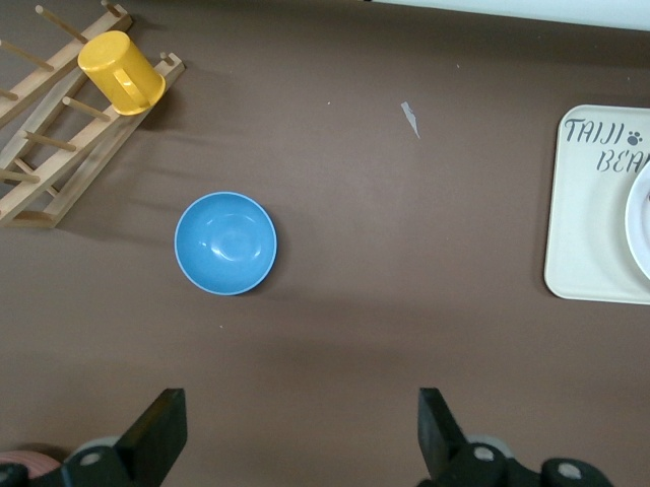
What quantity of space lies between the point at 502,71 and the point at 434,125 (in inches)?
4.65

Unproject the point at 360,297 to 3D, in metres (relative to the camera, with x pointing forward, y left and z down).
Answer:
(0.557, -0.045, 0.070)

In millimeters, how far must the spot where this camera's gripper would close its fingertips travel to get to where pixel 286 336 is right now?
407

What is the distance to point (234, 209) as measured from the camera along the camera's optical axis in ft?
1.749

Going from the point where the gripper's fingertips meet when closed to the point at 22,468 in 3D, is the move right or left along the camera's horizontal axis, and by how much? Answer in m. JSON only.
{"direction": "left", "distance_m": 0.067}

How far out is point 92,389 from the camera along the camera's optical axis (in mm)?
577

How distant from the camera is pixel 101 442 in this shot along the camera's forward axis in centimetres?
58.0

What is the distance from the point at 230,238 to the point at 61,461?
0.424 m

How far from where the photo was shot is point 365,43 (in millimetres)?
542

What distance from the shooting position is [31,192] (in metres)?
0.491

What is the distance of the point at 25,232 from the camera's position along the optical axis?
0.571 m

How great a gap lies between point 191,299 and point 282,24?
0.409m

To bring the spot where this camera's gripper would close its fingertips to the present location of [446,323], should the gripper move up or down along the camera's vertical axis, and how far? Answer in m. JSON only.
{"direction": "down", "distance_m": 0.044}

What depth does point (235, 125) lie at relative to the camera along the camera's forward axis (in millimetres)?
553

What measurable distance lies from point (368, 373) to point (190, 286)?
11.17 inches

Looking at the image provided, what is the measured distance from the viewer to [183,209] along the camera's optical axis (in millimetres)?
561

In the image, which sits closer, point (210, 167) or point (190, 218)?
point (190, 218)

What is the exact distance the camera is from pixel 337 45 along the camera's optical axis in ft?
1.781

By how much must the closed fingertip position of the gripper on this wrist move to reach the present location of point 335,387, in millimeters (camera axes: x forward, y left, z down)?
(399, -21, 137)

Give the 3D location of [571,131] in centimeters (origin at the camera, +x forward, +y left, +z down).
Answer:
(53.5, -33.4, -16.0)

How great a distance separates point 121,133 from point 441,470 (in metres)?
0.578

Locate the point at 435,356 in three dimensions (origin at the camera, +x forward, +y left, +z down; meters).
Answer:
(0.556, -0.151, 0.154)

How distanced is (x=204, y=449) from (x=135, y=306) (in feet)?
0.766
